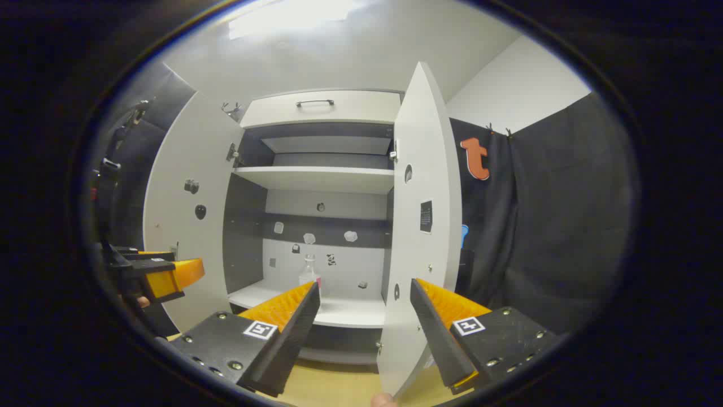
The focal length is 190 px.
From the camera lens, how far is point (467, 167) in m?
0.798

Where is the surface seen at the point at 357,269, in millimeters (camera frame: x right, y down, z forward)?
(-20, 287, 697)

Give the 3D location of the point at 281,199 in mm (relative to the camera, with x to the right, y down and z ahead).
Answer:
(-346, -37, 717)

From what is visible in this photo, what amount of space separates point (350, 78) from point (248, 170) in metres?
1.550

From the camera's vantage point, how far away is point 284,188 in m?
0.692

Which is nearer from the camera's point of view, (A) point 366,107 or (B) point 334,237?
(A) point 366,107

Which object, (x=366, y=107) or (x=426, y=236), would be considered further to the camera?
(x=366, y=107)

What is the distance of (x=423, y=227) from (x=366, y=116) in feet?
1.275

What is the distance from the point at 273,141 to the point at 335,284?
0.688 metres

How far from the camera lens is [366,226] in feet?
2.367

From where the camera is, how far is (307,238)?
27.77 inches

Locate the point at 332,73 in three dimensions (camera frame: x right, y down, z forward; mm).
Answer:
(-275, -1394, 1222)

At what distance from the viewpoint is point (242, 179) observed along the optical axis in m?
0.508

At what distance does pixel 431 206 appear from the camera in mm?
210

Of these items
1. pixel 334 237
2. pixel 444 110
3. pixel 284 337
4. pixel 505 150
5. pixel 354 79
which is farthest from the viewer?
pixel 354 79

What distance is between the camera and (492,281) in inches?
29.23

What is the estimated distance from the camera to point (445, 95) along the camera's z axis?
1470mm

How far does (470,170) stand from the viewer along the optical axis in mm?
795

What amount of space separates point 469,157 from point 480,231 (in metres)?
0.438

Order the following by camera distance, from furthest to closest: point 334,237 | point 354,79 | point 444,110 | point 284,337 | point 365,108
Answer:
1. point 354,79
2. point 334,237
3. point 365,108
4. point 444,110
5. point 284,337

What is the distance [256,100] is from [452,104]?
74.93 inches

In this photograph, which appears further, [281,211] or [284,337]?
[281,211]

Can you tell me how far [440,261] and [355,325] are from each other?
0.380 meters
